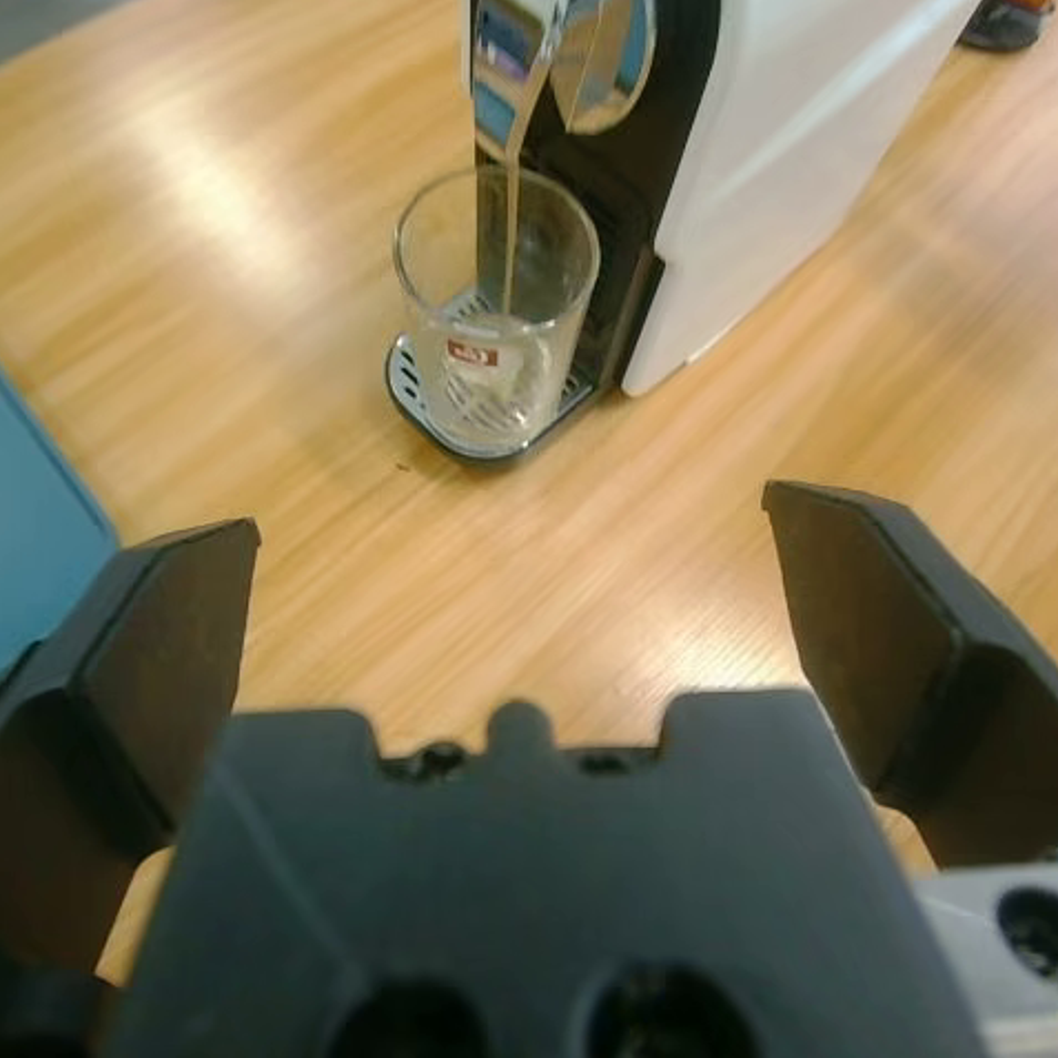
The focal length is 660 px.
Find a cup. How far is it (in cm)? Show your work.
Location: (475, 360)
Edges: (480, 168), (530, 440)
Span in pixels = sqrt((530 - 480)**2 + (440 - 168)**2) = 277 px
Actual span ~ 10.6 cm
Depth = focal length * actual span / span in pixels = 660 * 10.6 / 277 = 25.3 cm
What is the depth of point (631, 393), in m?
0.327
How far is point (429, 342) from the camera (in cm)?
23.9
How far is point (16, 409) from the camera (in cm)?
31.3
